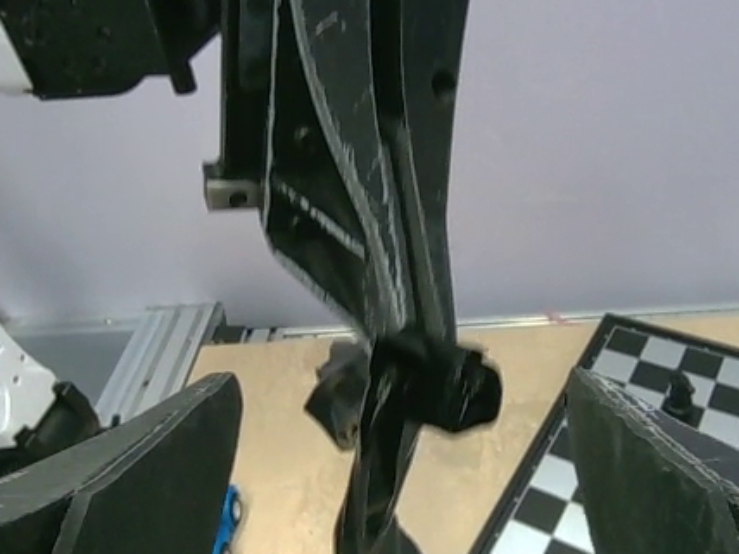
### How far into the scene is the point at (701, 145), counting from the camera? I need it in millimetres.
I'd say 647 millimetres.

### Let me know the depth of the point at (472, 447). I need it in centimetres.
61.3 centimetres from the camera.

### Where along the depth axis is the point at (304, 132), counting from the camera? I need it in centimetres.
Approximately 20.3 centimetres.

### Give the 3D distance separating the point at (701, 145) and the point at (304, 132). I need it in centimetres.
They're about 56.8 centimetres apart.

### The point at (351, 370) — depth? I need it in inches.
Roughly 8.3 inches.

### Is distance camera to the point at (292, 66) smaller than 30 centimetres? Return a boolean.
true

